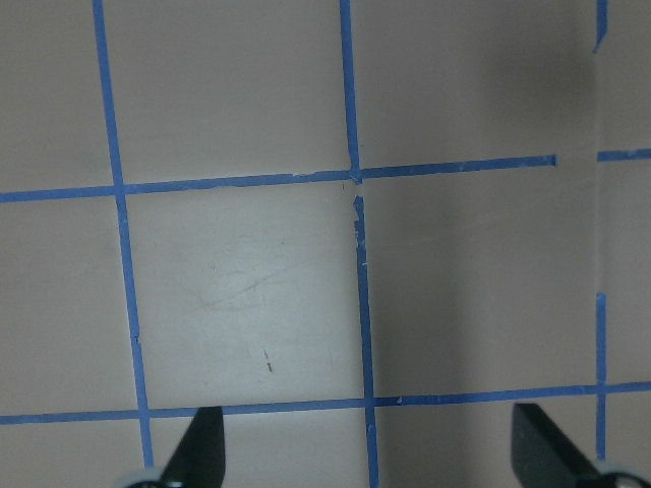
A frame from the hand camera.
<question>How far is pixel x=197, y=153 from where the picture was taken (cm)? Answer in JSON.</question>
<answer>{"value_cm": 46.7}</answer>
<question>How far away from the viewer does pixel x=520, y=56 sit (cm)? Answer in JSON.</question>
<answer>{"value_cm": 44.9}</answer>
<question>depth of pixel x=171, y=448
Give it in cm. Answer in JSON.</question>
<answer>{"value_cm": 50.5}</answer>
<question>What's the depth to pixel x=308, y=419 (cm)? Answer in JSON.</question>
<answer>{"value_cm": 49.7}</answer>
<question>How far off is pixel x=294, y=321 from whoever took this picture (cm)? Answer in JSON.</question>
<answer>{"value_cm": 48.5}</answer>
